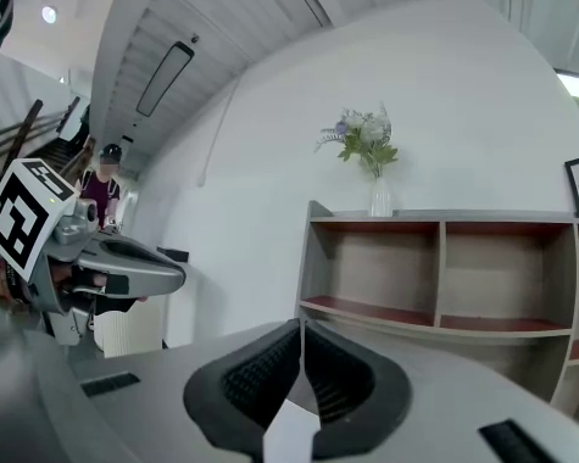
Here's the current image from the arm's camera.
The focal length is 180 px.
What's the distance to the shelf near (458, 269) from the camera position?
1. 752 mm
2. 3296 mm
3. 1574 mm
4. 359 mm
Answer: 4. 359 mm
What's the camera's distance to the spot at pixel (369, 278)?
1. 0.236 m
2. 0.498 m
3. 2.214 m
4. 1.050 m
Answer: 2. 0.498 m
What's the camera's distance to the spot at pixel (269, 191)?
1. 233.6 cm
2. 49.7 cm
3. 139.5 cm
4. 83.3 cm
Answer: 4. 83.3 cm
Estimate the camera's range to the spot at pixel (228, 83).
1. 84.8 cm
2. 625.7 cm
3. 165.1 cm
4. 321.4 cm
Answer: 3. 165.1 cm
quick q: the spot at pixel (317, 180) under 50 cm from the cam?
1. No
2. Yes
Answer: 1. No
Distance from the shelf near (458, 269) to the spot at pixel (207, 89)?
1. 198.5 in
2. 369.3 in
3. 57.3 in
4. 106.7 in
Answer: 4. 106.7 in
